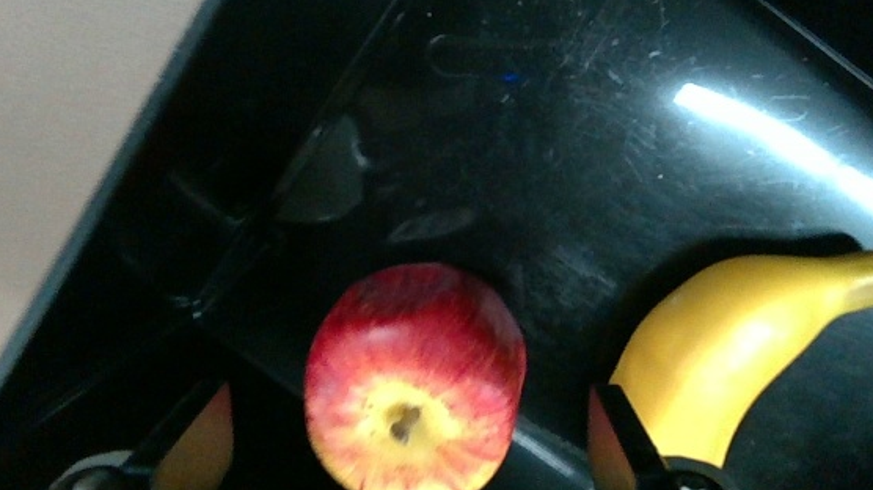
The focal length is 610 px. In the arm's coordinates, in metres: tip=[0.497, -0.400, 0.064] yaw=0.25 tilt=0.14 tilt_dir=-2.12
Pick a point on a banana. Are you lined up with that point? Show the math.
Banana: at (710, 347)
Where the gripper would land: (412, 410)
Offset right in the image ≈ 0.089 m
Offset up in the image ≈ 0.007 m
Image right, in the arm's axes = (cos(yaw), sin(yaw)) = (cos(0.25), sin(0.25)) = (0.969, 0.247)
Image up, in the arm's axes = (-sin(yaw), cos(yaw)) = (-0.247, 0.969)
Move = offset right × image right + offset up × image up = 0.089 × (0.969, 0.247) + 0.007 × (-0.247, 0.969) = (0.085, 0.029) m
Goal = tip + move = (0.497, -0.400) + (0.085, 0.029) = (0.582, -0.371) m
Distance to move = √(0.085² + 0.029²) = 0.090 m
Lined up (within 0.02 m)? 0.090 ≥ 0.02, so no
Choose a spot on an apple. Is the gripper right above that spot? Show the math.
Apple: at (416, 363)
Where the gripper would land: (412, 410)
Offset right in the image ≈ 0.002 m
Offset up in the image ≈ 0.014 m
Image right, in the arm's axes = (cos(yaw), sin(yaw)) = (cos(0.25), sin(0.25)) = (0.969, 0.247)
Image up, in the arm's axes = (-sin(yaw), cos(yaw)) = (-0.247, 0.969)
Move = offset right × image right + offset up × image up = 0.002 × (0.969, 0.247) + 0.014 × (-0.247, 0.969) = (-0.002, 0.014) m
Goal = tip + move = (0.497, -0.400) + (-0.002, 0.014) = (0.495, -0.386) m
Distance to move = √((-0.002)² + 0.014²) = 0.014 m
Lined up (within 0.02 m)? 0.014 < 0.02, so yes
